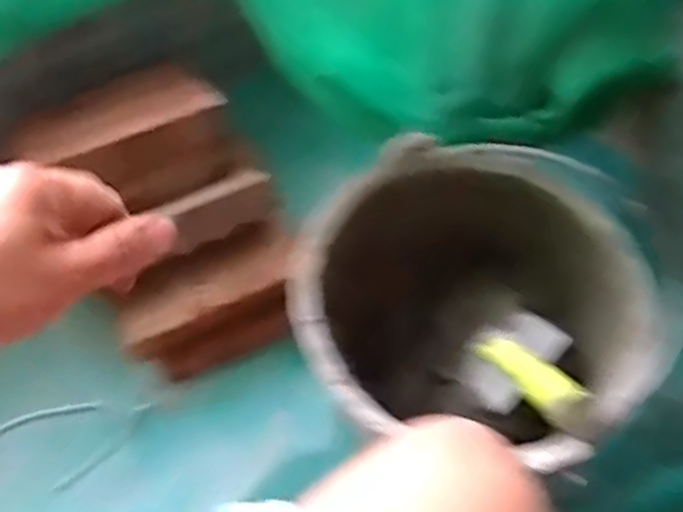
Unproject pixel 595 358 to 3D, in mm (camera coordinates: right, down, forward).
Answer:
(234, 94, 698)

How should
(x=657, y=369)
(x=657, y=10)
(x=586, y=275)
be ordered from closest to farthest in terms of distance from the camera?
1. (x=657, y=369)
2. (x=586, y=275)
3. (x=657, y=10)

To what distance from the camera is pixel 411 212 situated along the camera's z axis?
32.20 inches

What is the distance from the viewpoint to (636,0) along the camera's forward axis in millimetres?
799

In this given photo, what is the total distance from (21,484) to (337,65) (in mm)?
567

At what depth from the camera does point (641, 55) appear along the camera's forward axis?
0.85m

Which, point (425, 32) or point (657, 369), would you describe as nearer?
point (657, 369)

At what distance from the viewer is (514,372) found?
2.131ft

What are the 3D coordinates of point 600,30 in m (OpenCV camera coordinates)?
(0.281, -0.245, 0.823)

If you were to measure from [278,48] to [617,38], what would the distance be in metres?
0.37

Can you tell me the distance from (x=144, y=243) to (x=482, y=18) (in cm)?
61.6

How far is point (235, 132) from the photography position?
2.872 ft

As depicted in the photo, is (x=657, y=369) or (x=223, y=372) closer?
(x=657, y=369)

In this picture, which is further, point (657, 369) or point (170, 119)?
point (170, 119)

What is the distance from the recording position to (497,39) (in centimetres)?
86.7

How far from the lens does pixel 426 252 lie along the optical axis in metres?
0.84

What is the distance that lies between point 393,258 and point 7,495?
48.1cm

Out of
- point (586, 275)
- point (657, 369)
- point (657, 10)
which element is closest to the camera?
point (657, 369)

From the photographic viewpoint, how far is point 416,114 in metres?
0.88

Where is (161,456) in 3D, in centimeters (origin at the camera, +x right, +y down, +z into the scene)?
(-19.7, 22.0, 84.3)

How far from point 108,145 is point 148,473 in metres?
0.35

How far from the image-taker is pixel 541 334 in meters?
0.73
